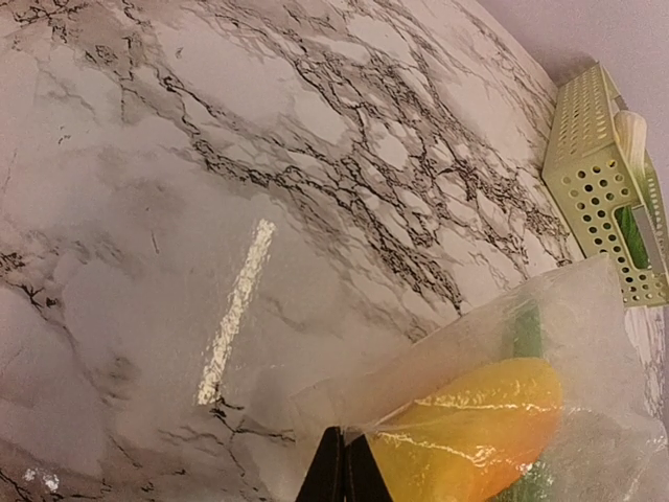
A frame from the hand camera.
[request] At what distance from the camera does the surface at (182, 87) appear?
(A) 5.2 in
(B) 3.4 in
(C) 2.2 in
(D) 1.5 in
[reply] (A) 5.2 in
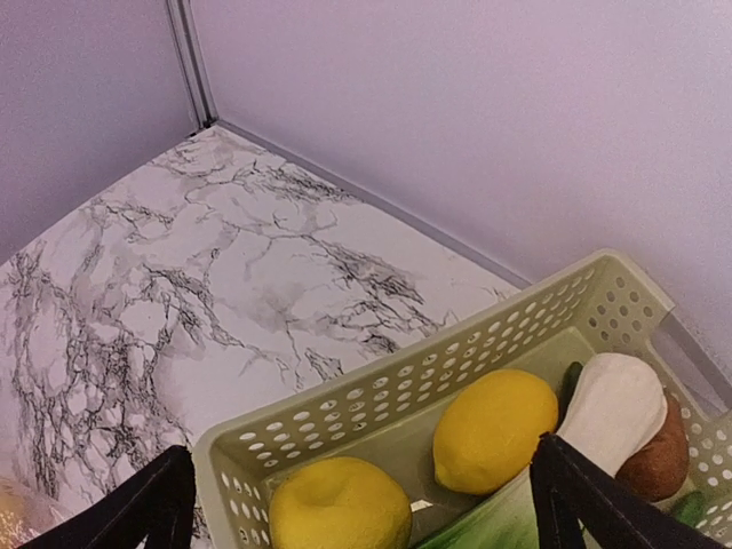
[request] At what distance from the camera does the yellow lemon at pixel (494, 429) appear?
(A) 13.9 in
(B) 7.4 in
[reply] (B) 7.4 in
